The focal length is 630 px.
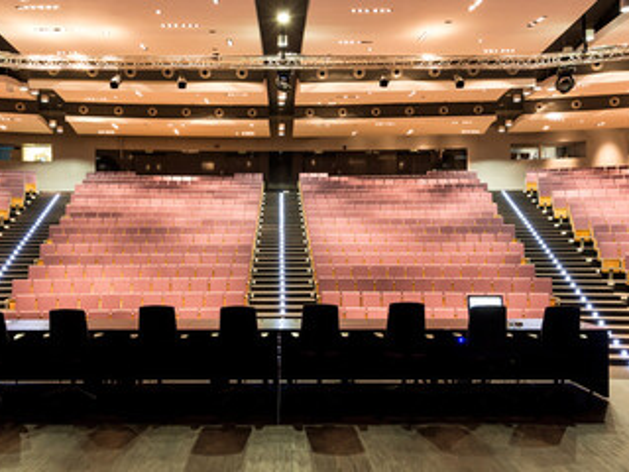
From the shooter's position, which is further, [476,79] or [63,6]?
[476,79]

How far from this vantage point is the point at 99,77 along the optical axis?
11031 mm

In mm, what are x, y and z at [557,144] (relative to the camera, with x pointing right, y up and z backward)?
(6442, 2444, -17259)

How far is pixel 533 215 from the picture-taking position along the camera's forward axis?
12187 mm

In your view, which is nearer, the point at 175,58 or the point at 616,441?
the point at 616,441

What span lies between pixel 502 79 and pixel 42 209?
911 centimetres

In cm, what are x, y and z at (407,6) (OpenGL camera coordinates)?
(116, 288, -802)

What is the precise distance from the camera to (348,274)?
8.03m

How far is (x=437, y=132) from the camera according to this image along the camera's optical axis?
55.3ft

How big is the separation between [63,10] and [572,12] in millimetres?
6485

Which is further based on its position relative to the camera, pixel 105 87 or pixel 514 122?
pixel 514 122

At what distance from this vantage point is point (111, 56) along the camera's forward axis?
9937 mm

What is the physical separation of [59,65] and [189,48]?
6.64 ft

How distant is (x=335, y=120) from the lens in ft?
48.1

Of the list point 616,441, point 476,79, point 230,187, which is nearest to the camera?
point 616,441

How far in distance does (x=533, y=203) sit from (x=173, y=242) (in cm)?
782

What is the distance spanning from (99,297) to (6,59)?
3.98m

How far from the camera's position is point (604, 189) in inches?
504

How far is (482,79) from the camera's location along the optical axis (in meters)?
11.6

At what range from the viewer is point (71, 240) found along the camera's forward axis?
30.9ft

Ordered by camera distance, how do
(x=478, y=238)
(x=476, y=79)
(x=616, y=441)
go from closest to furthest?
1. (x=616, y=441)
2. (x=478, y=238)
3. (x=476, y=79)

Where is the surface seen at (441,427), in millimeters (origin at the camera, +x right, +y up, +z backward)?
(753, -1148, -3837)

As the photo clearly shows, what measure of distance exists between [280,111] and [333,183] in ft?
6.97
